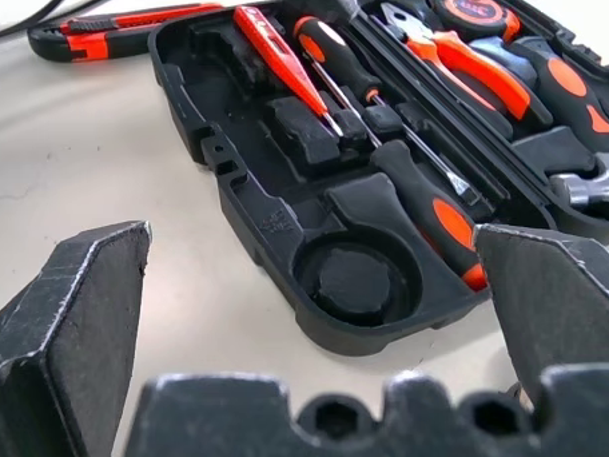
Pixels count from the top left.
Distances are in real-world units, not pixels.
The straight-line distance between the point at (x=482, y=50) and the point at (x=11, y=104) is 30.1 centimeters.
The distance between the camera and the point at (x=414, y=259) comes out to 23.4 centimeters.
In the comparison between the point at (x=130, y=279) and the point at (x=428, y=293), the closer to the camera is the point at (x=130, y=279).
